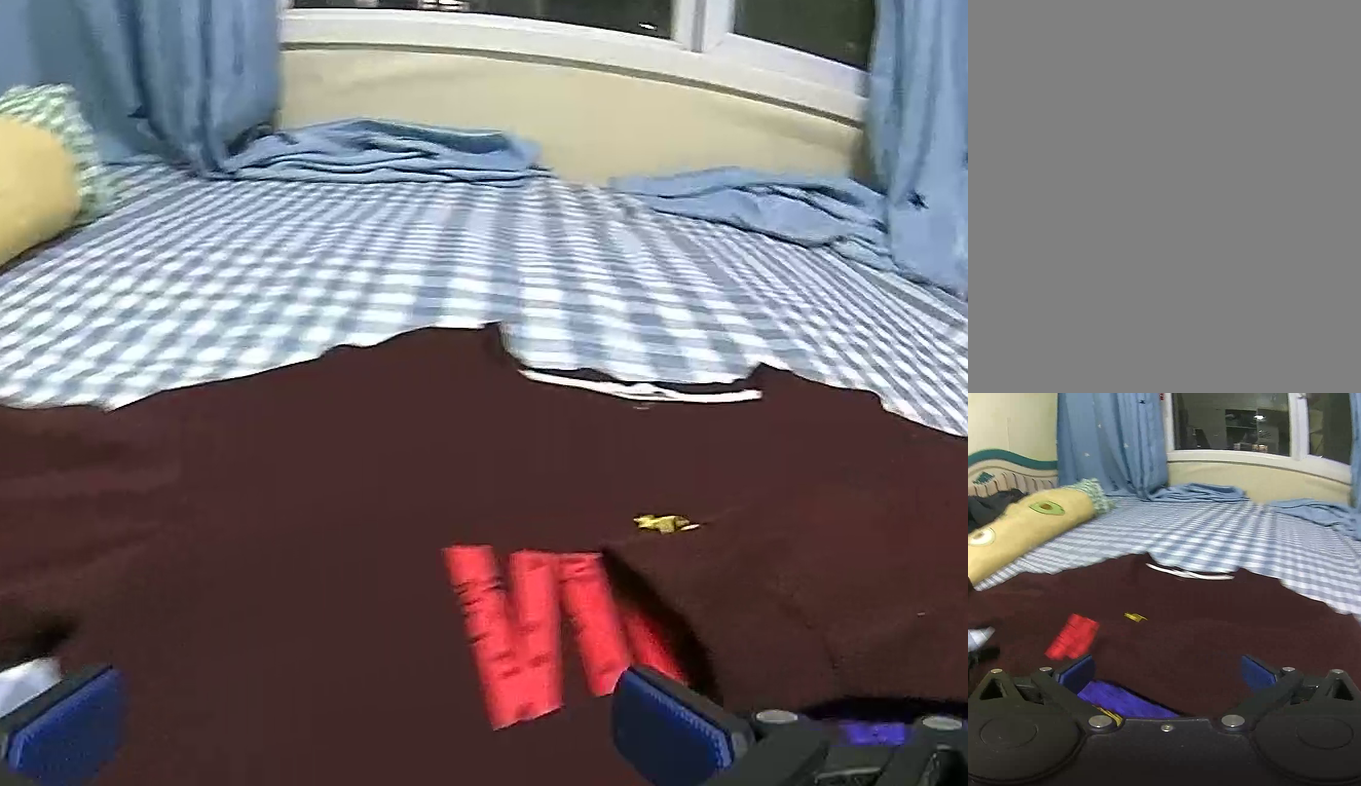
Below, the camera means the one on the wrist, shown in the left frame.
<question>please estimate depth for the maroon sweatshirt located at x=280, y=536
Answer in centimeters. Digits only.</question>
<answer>29.7</answer>
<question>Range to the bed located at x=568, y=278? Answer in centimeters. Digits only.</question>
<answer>74.6</answer>
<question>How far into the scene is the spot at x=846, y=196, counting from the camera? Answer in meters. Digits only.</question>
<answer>1.240</answer>
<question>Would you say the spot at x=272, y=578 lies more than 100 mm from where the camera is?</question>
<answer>yes</answer>
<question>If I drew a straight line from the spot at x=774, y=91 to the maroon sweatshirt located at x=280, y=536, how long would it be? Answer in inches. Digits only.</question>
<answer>54.5</answer>
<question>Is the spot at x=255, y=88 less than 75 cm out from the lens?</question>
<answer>no</answer>
